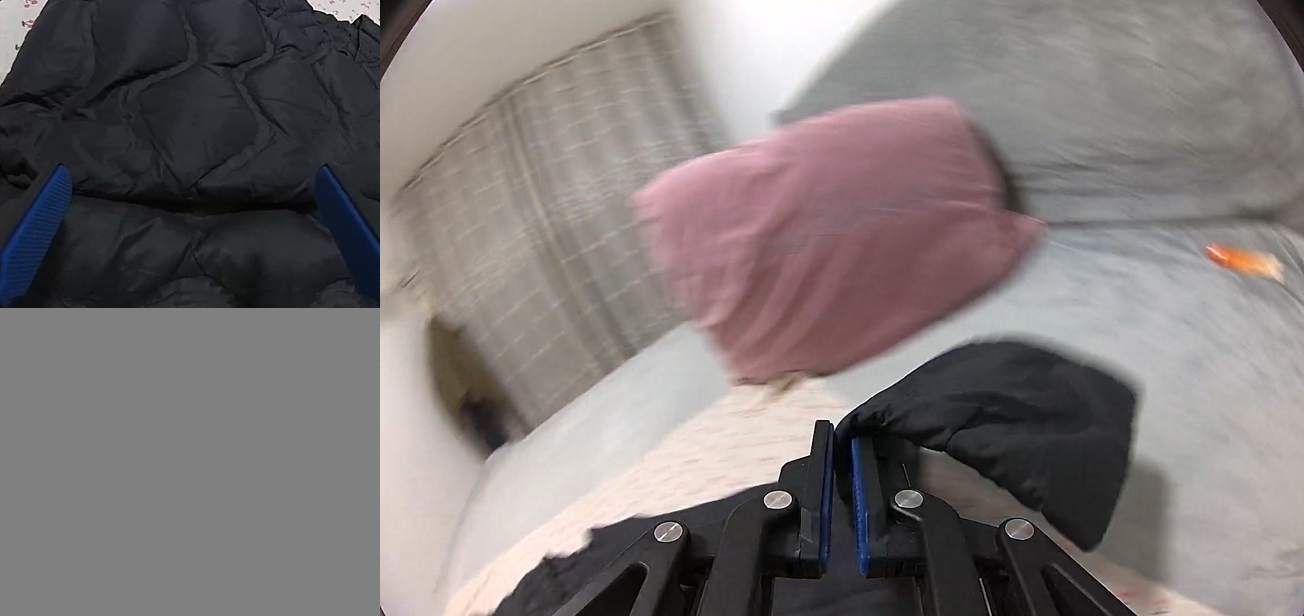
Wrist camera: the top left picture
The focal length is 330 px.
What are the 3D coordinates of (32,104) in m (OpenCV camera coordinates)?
(-0.085, -0.023, 0.160)

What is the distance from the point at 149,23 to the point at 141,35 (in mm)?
13

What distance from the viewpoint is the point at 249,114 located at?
7.33 inches

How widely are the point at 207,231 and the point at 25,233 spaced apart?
97mm

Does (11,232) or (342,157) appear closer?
(11,232)

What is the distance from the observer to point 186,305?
141 millimetres

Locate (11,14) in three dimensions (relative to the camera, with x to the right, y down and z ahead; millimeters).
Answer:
(-151, -109, 225)

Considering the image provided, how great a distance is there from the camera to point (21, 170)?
14.5cm

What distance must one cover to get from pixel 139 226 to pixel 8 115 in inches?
3.52

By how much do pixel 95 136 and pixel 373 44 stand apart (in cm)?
36.9

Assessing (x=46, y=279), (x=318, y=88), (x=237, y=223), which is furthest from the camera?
(x=318, y=88)

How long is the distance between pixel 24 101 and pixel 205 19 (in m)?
0.136

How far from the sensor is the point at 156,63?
0.611 ft

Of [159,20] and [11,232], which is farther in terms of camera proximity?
[159,20]

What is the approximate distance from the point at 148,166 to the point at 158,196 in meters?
0.015

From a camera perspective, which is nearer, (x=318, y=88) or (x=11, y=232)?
(x=11, y=232)

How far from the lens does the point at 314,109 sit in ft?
0.676

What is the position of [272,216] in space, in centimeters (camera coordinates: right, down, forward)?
(4.4, 3.5, 17.2)

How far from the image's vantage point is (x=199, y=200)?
6.34 inches

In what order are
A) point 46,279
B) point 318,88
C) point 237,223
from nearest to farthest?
point 46,279 → point 237,223 → point 318,88

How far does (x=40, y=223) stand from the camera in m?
0.089

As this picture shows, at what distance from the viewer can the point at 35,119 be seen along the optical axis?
155 mm

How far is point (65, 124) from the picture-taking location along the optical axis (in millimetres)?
157
